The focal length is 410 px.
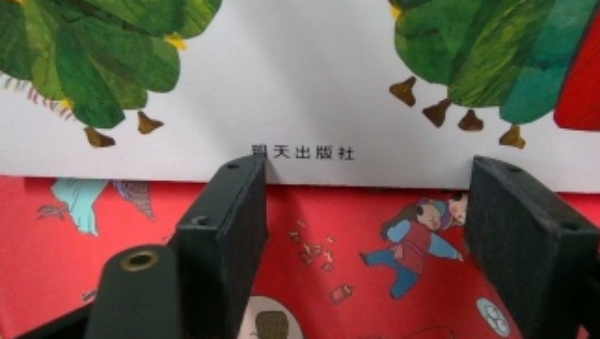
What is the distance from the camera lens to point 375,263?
0.332 feet

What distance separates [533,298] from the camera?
0.06 metres

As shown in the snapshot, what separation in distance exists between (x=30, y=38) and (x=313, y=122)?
0.194 feet

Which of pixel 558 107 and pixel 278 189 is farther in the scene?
pixel 278 189

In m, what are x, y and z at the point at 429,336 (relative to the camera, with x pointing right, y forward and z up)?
(0.030, 0.094, -0.039)

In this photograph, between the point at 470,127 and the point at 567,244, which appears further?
the point at 470,127

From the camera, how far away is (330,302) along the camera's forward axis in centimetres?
9.8

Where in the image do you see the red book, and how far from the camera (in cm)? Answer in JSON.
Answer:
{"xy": [371, 257], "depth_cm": 10.2}

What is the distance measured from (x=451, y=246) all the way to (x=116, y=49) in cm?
8.9

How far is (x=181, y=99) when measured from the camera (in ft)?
0.28

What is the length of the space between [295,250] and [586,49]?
0.08m

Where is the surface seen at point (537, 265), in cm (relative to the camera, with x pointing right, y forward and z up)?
(3.8, 6.3, -1.6)

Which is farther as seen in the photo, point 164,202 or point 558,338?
point 164,202

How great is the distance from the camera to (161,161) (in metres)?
0.10

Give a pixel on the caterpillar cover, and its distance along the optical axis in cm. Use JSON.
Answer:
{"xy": [306, 53], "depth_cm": 7.9}

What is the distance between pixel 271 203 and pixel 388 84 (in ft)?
0.15

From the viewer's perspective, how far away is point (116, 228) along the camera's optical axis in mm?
110

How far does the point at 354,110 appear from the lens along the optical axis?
0.08 metres

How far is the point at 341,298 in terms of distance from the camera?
0.10 m
